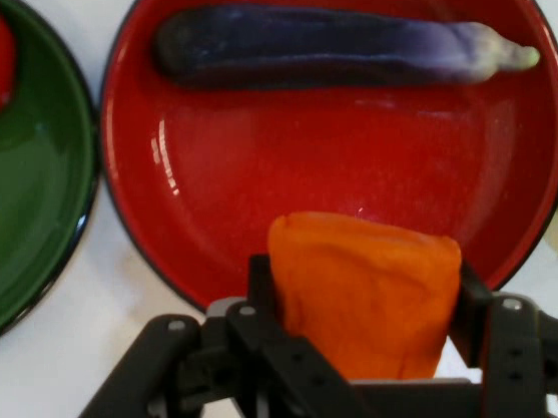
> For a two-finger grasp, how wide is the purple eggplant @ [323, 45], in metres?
0.040 m
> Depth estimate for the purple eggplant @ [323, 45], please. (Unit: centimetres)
32.6 cm
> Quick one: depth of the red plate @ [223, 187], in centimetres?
34.9 cm
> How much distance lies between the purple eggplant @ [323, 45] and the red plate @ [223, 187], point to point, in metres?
0.097 m
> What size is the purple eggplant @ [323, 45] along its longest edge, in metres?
0.205 m
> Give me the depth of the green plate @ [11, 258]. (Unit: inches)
13.7 in
